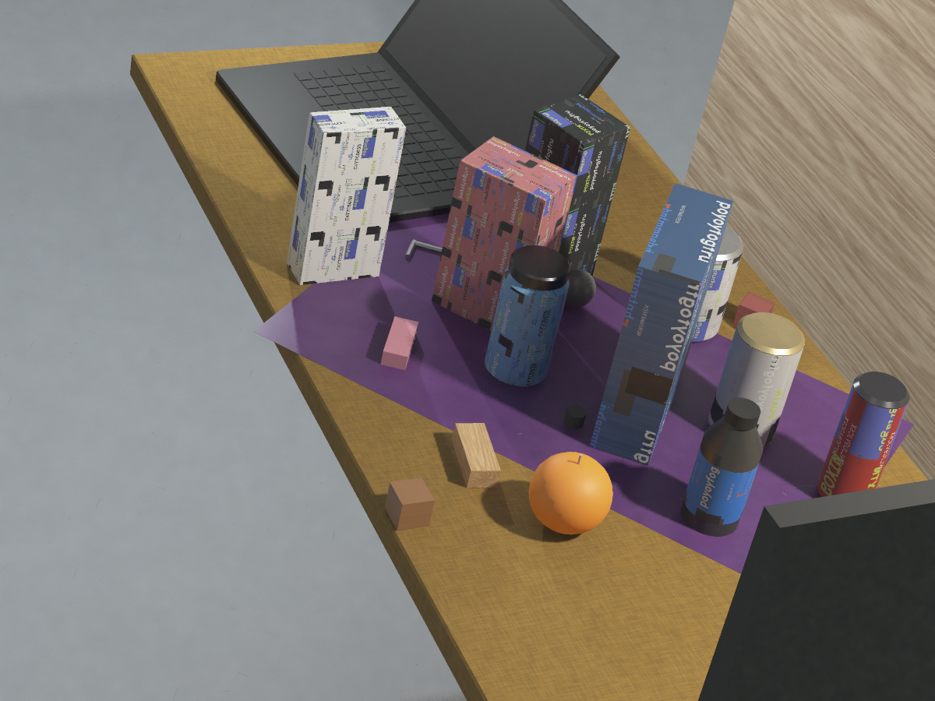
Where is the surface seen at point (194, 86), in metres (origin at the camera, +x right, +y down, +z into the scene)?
(-0.310, -0.300, 2.437)

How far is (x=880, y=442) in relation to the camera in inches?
77.53

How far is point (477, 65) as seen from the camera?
243.0cm

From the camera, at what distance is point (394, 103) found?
2460 millimetres

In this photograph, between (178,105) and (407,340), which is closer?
(407,340)

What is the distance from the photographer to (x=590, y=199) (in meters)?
2.18

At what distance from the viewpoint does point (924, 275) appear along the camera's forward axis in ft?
8.16

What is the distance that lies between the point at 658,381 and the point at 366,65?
72.3cm

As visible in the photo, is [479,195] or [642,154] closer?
[479,195]

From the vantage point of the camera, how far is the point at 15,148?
12.417ft

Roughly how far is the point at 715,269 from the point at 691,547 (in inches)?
13.04

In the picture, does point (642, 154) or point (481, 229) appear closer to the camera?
point (481, 229)

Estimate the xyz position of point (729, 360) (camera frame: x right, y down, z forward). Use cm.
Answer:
(25.0, 0.9, 204.1)

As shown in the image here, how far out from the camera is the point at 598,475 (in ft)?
6.23

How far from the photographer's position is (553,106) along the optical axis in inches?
85.10

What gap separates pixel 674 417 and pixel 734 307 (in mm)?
221

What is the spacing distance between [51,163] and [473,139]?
5.101 ft
